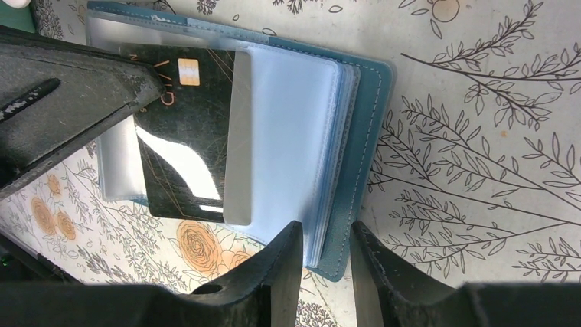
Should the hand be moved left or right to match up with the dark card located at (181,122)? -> Left
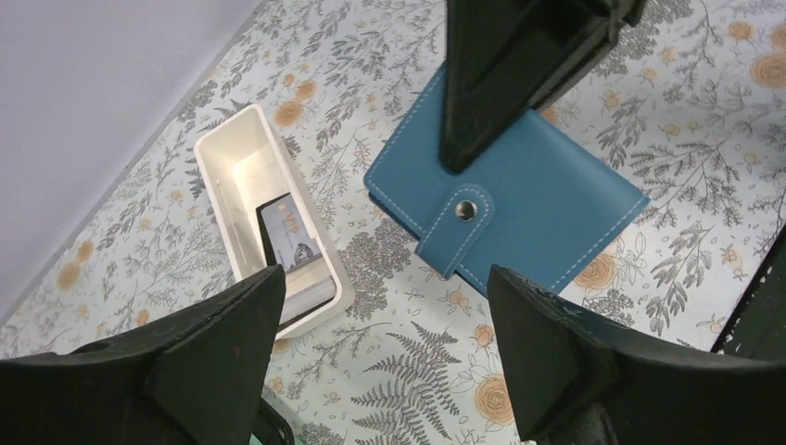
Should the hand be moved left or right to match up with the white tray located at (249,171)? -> Left
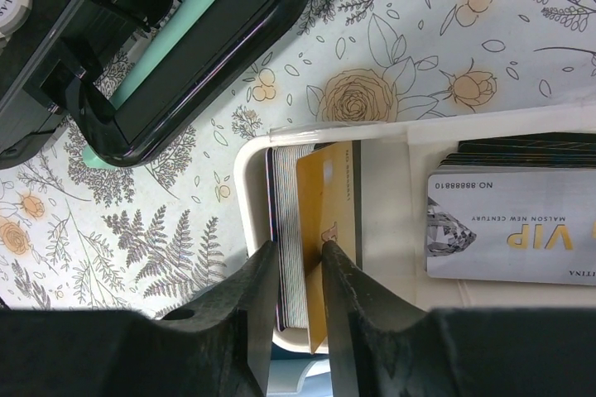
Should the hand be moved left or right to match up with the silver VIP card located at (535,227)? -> Right
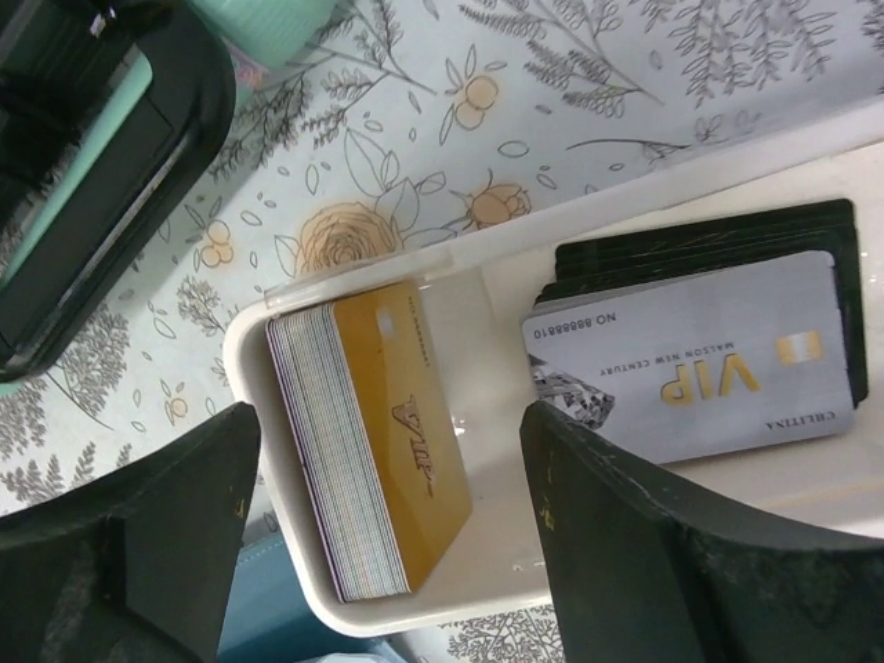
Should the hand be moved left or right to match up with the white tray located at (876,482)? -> Right
